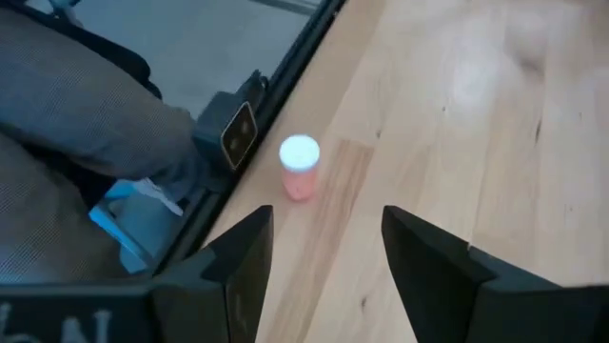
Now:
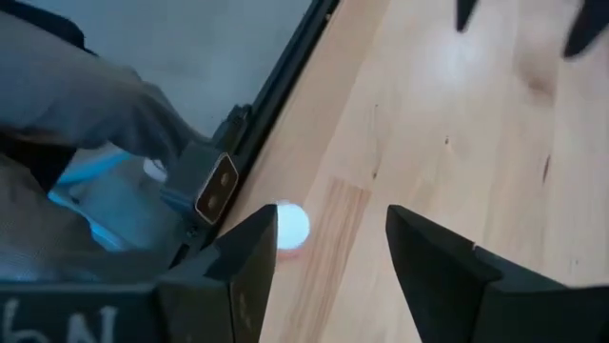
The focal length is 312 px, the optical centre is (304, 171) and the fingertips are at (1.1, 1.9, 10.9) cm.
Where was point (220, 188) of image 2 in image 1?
[241, 133]
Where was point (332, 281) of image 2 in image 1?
[338, 229]
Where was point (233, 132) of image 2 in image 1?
[254, 91]
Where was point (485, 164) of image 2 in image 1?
[480, 128]
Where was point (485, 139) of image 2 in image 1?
[480, 108]
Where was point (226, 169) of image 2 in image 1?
[247, 118]
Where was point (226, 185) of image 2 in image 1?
[247, 133]
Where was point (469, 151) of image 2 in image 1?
[466, 117]
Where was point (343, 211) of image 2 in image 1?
[350, 166]
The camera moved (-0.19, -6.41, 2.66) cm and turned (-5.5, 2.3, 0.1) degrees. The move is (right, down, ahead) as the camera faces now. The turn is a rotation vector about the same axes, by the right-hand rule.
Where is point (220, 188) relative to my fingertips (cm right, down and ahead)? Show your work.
Same point in image 1: (241, 133)
Lens distortion: small
Without the rotation = (241, 133) rotated by (5.5, -2.3, -0.1) degrees = (227, 102)
Disparity in y = 102 − 188 = -86 px
Pixels from centre = 102 − 171 = -69 px
Depth = (focal length × move down − pixels from centre × move ahead) / disparity = (312 × (-6.41) − (-69) × 2.66) / (-86) = (-1999.92 − (-183.54)) / (-86) = -1816.38 / (-86) = 21.1 cm
Right of the camera = (x − centre x) × depth / focal length = (220 − 304) × 21.1 / 312 = -5.7 cm
Down from the camera = (y − centre y) × depth / focal length = (188 − 171) × 21.1 / 312 = 1.1 cm
From the fingertips = (right, down, depth) − fingertips = (-5.7, 1.1, 21.1) − (1.1, 1.9, 10.9) = (-6.8, -0.8, 10.2) cm
Would closing now pinch that exact spot? no
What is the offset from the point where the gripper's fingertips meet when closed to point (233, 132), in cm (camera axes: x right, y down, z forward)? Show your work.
Same point in image 1: (254, 91)
Lens distortion: small
Without the rotation = (254, 91) rotated by (5.5, -2.3, -0.1) degrees = (239, 58)
Disparity in y = 58 − 132 = -74 px
Pixels from centre = 58 − 171 = -113 px
Depth = (focal length × move down − pixels from centre × move ahead) / disparity = (312 × (-6.41) − (-113) × 2.66) / (-74) = (-1999.92 − (-300.58)) / (-74) = -1699.34 / (-74) = 23.0 cm
Right of the camera = (x − centre x) × depth / focal length = (233 − 304) × 23.0 / 312 = -5.2 cm
Down from the camera = (y − centre y) × depth / focal length = (132 − 171) × 23.0 / 312 = -2.9 cm
From the fingertips = (right, down, depth) − fingertips = (-5.2, -2.9, 23.0) − (1.1, 1.9, 10.9) = (-6.3, -4.8, 12.1) cm
Would closing now pinch that exact spot? no
